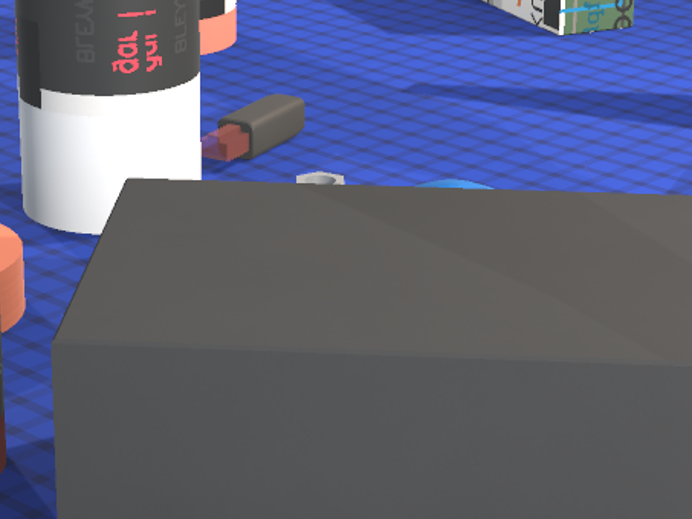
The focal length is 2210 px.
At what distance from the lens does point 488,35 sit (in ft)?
3.127

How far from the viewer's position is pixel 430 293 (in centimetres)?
49.1

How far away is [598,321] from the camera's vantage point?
0.477 m

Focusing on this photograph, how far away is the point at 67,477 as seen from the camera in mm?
475

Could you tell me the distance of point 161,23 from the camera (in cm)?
69.9

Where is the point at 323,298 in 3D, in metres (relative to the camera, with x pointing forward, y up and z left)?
(0.487, -0.009, 0.005)

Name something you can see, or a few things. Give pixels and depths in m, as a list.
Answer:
- plug (255,128): 0.786 m
- box (500,417): 0.464 m

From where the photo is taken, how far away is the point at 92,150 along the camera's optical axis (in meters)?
0.707

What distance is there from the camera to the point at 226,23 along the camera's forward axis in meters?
0.926

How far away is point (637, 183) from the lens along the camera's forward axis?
77.2 centimetres
